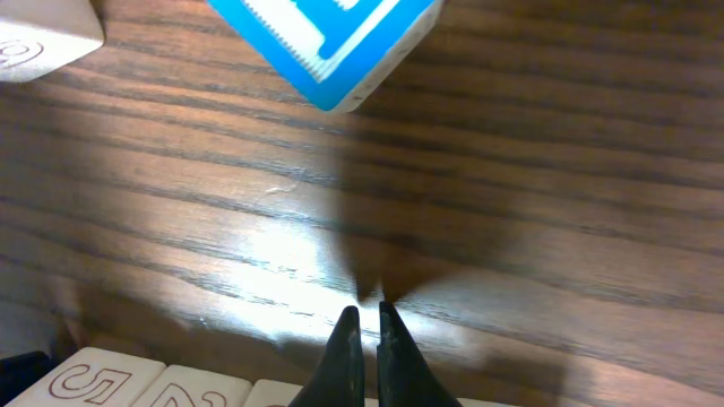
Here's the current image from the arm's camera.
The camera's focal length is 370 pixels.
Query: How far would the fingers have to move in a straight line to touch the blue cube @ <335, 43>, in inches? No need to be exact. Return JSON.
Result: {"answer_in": 3}
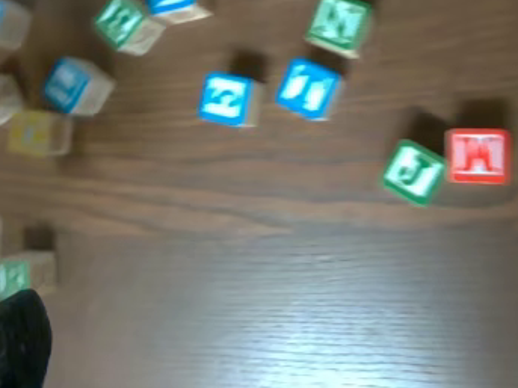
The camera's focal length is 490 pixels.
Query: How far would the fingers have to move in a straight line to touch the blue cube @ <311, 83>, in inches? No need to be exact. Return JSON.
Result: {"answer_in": 8}
